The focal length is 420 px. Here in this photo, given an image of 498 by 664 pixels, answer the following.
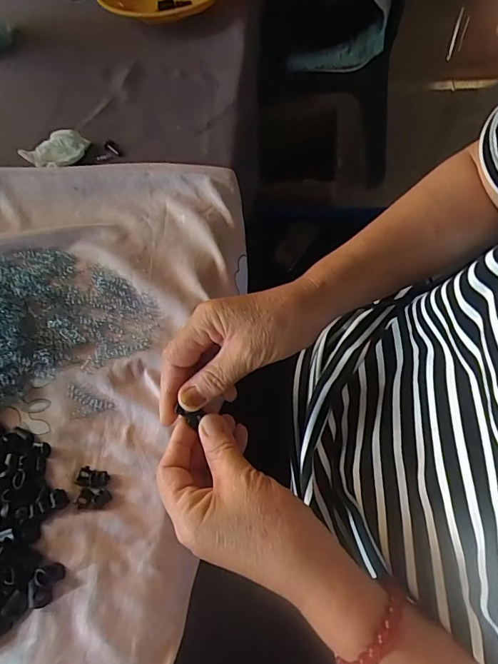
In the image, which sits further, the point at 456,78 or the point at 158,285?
the point at 456,78

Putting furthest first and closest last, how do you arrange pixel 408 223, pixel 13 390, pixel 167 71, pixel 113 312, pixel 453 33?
1. pixel 453 33
2. pixel 167 71
3. pixel 113 312
4. pixel 13 390
5. pixel 408 223

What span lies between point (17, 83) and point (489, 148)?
65.5cm

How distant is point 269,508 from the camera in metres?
0.250

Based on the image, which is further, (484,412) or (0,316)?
(0,316)

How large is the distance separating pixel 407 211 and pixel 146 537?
13.18 inches

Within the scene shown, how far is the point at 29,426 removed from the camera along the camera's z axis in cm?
37.7

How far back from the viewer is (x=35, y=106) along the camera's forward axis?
2.130ft

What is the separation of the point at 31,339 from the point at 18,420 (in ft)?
0.256

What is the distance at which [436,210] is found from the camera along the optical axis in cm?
34.0

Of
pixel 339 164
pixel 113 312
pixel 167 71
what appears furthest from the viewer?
pixel 339 164

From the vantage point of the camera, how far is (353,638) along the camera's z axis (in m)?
0.225

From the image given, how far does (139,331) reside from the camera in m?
0.419

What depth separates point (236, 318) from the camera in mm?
297

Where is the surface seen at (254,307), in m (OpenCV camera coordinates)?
(0.004, -0.018, 0.300)

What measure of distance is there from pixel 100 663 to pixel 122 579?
51 mm

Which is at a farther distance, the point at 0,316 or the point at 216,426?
the point at 0,316

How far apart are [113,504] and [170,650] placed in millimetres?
111

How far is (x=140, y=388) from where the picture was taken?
389mm

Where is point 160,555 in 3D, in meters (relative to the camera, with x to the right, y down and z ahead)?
(-0.069, 0.173, 0.328)

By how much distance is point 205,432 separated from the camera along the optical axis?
297 millimetres

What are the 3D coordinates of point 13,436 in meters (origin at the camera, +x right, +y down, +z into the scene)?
(-0.203, 0.090, 0.364)

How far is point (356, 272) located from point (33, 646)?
0.354 meters
